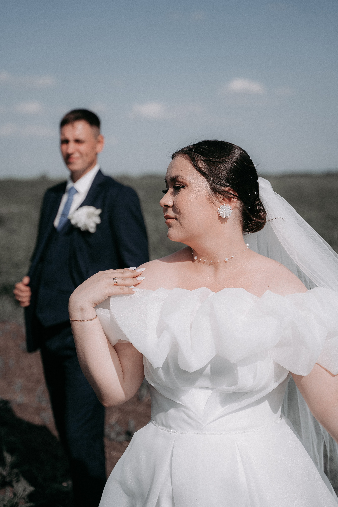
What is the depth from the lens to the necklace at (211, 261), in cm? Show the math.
Edges: (192, 255), (249, 248)
True span across the view ≈ 12.8 cm
Span in pixels = √((249 − 192)² + (255 − 248)²) = 57 px
Focal length ≈ 860 px
Depth = focal length × true span / span in pixels = 860 × 12.8 / 57 = 193.1 cm
